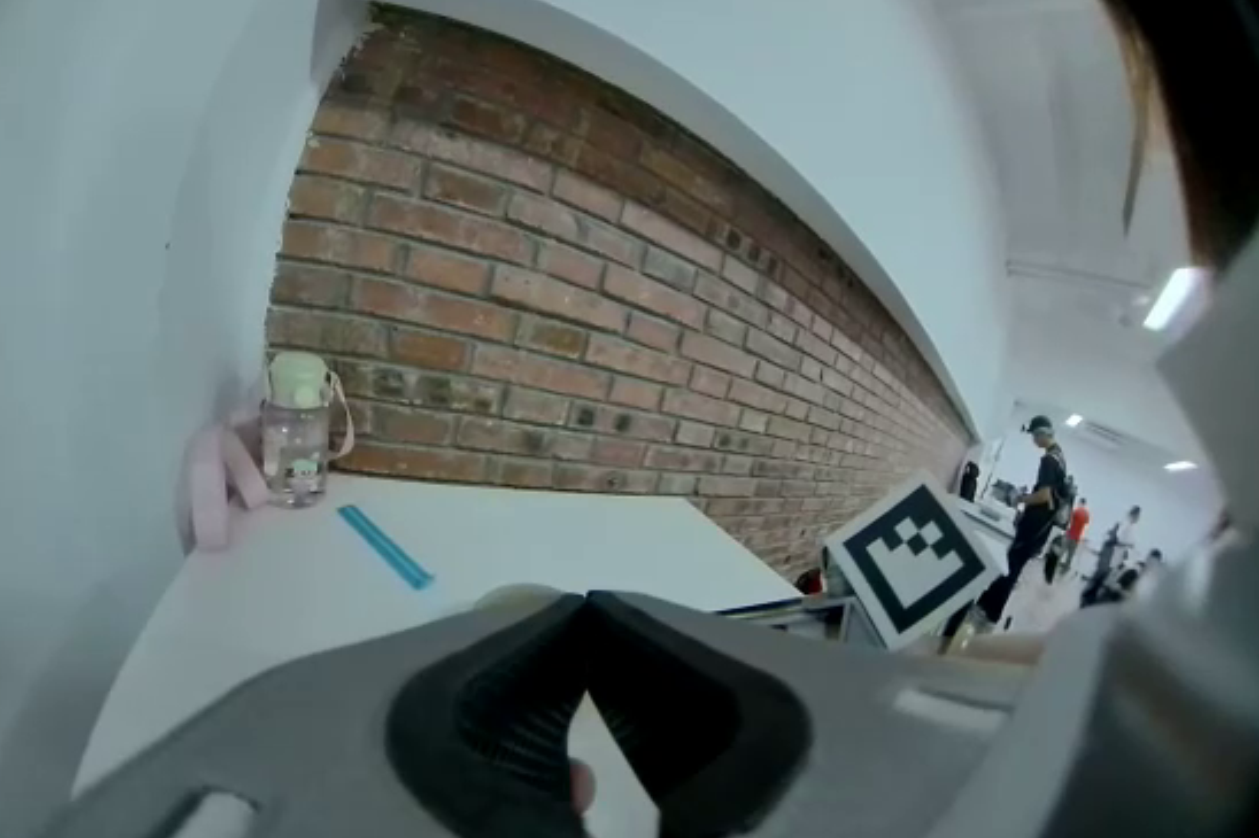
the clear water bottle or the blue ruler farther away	blue ruler
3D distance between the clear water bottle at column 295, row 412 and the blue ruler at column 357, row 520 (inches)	6.0
